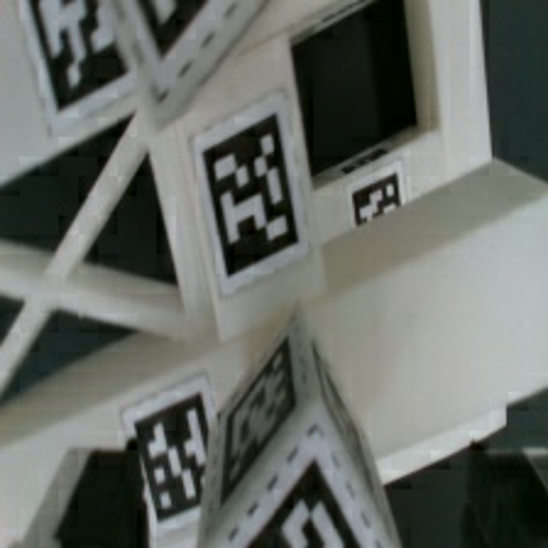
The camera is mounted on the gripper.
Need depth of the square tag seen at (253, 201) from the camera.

Maybe 10.4 centimetres.

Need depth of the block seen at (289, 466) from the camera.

Maybe 7.4 centimetres.

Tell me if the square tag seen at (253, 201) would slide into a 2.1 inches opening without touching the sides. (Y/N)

Y

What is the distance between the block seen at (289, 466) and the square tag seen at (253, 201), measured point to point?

Roughly 4.4 centimetres.

